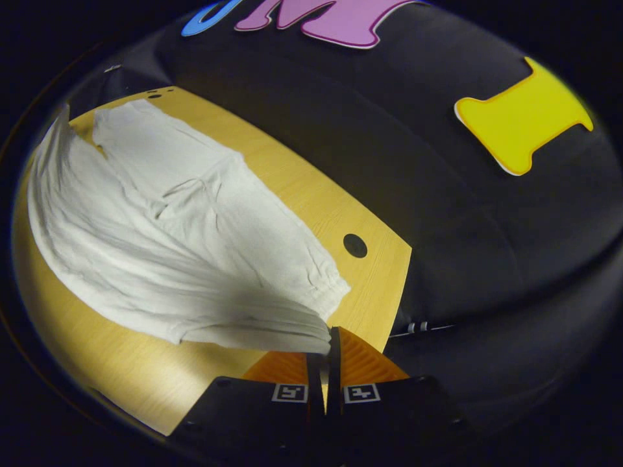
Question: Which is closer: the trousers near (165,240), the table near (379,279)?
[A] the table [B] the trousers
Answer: [B] the trousers

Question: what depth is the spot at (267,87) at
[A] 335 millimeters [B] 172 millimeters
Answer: [A] 335 millimeters

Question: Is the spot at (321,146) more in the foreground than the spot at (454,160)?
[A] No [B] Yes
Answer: [A] No

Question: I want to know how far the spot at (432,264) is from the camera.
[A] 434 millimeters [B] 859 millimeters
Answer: [A] 434 millimeters

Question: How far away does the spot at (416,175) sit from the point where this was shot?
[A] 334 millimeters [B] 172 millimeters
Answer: [A] 334 millimeters

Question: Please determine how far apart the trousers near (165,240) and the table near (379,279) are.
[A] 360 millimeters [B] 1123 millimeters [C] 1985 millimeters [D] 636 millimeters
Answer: [A] 360 millimeters

